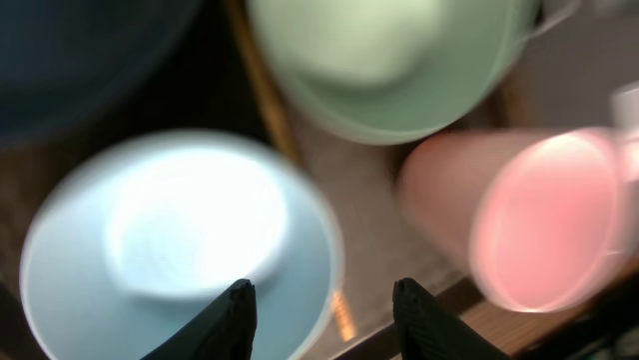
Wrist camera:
Report the depth value at pixel 367,72. (in meters) Answer in JSON.
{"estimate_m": 0.176}
Report the depth value at pixel 389,243. (in meters) Answer in JSON.
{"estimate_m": 0.208}
Report the depth value at pixel 561,55. (in meters) Answer in JSON.
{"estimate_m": 0.194}
Report the depth value at pixel 189,301. (in meters) Answer in JSON.
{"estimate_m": 0.180}
Report the depth value at pixel 51,230. (in meters) Answer in JSON.
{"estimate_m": 0.121}
